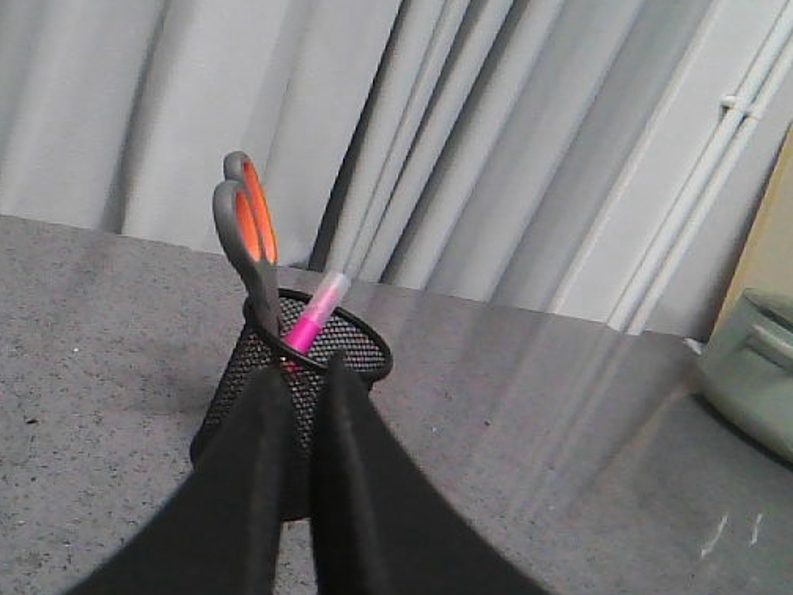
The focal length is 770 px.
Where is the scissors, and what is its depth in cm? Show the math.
Position in the image: (247, 238)
Edge pixels: (226, 157), (270, 331)
Size in pixels = sqrt((270 - 226)^2 + (331 - 157)^2) = 179 px
Actual size ≈ 10.0 cm
Distance from the camera = focal length * actual size / size in pixels = 770 * 10.0 / 179 = 43.0 cm
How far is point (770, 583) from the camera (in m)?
0.579
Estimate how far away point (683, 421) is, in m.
0.846
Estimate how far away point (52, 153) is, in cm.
64.1
